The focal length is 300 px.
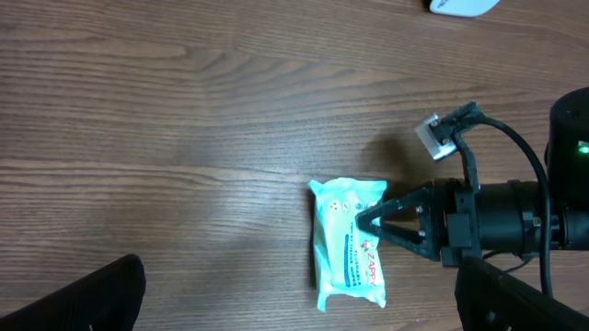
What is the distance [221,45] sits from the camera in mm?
309

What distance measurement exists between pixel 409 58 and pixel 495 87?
0.431 feet

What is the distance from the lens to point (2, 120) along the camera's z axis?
255 millimetres

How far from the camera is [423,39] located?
0.372m

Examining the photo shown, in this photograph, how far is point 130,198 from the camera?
27.2 cm

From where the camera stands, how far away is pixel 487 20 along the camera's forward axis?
40.2cm

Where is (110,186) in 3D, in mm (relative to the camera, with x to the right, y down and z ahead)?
(-168, 18, 269)

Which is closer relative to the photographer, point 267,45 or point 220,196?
point 220,196

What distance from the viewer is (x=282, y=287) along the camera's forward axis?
0.295m

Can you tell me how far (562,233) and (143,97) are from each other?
36.8 centimetres

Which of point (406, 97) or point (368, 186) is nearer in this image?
point (368, 186)

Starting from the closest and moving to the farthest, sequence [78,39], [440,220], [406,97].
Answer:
1. [440,220]
2. [78,39]
3. [406,97]

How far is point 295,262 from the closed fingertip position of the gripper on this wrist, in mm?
215

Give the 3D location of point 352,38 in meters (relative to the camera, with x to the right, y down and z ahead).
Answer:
(0.065, -0.150, 0.347)

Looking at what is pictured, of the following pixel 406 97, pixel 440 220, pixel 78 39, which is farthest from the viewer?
pixel 406 97

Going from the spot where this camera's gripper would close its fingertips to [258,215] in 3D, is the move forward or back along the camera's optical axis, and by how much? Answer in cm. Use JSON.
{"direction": "forward", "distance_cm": 20.2}

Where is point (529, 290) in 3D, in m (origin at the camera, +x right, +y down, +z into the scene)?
(0.055, 0.029, 0.069)

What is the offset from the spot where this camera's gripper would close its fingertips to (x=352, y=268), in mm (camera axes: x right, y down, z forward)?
(54, 64, 189)

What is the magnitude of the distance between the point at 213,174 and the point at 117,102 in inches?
4.37

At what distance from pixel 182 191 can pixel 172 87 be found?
103mm

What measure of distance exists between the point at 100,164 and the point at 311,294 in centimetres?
23.6

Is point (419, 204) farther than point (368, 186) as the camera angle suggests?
No

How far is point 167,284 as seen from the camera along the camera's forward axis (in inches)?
10.67

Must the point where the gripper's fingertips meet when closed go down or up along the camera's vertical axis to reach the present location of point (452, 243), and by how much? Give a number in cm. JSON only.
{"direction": "down", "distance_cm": 2.6}

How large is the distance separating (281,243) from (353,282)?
79mm

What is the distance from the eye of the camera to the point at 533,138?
0.395 metres

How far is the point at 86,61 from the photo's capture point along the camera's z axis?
27.6 cm
